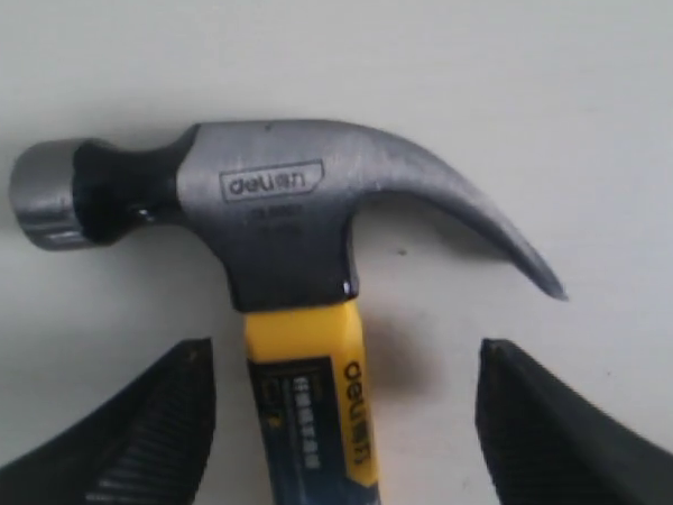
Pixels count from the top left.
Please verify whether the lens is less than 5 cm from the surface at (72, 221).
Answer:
no
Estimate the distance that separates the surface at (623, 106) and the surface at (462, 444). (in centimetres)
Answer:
8.5 cm
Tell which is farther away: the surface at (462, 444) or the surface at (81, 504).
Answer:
the surface at (462, 444)
